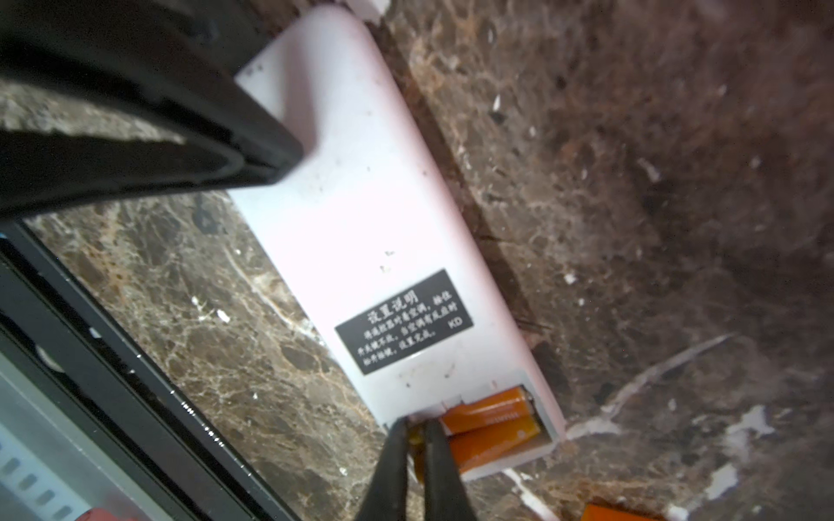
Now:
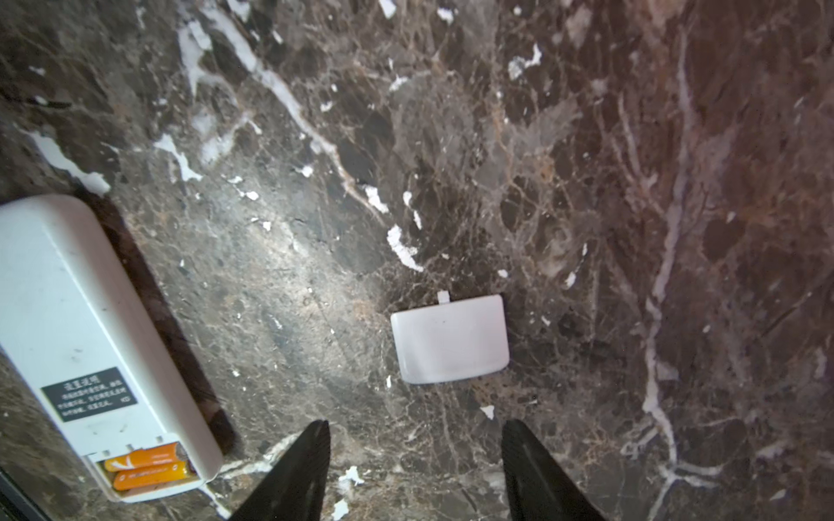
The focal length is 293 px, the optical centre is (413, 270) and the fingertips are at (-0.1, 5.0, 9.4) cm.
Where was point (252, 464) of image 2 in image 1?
[582, 424]
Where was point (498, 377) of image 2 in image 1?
out of view
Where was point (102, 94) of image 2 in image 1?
out of view
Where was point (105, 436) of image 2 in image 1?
[422, 388]
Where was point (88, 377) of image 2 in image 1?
[401, 297]
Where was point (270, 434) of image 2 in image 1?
[617, 371]
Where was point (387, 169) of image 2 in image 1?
out of view
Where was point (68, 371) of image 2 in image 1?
[374, 293]
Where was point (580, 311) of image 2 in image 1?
out of view
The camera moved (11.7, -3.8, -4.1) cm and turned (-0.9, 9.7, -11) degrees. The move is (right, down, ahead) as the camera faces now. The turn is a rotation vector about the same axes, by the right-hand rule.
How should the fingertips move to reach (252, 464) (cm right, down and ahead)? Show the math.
In image 1: (582, 424)
Lens distortion: small
Corrected for the turn = (582, 424) rotated by (0.9, -9.7, 11) degrees = (492, 430)
Parallax in x = 492 - 252 = 240 px
Pixels from centre = 492 - 413 = 79 px
Depth = (focal length × move right - pixels from centre × move ahead) / parallax = (293 × 11.7 - 79 × (-4.1)) / 240 = (3428.1 - (-323.9)) / 240 = 3752 / 240 = 15.6 cm
Right of the camera ≈ -8.6 cm
Down from the camera ≈ 9.7 cm
Offset = (right, down, depth) - fingertips = (-8.6, 9.7, 15.6) - (-0.1, 5.0, 9.4) = (-8.5, 4.7, 6.2) cm
Is that point where the fingertips would close? no
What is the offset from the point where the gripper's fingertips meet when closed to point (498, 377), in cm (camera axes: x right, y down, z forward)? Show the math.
In image 1: out of view, so can't triangulate
Estimated depth ≈ 13.8 cm
Right of the camera ≈ 4.0 cm
Down from the camera ≈ 4.7 cm
Offset = (right, down, depth) - fingertips = (4.0, 4.7, 13.8) - (-0.1, 5.0, 9.4) = (4.1, -0.3, 4.4) cm
Is that point where the fingertips would close? no
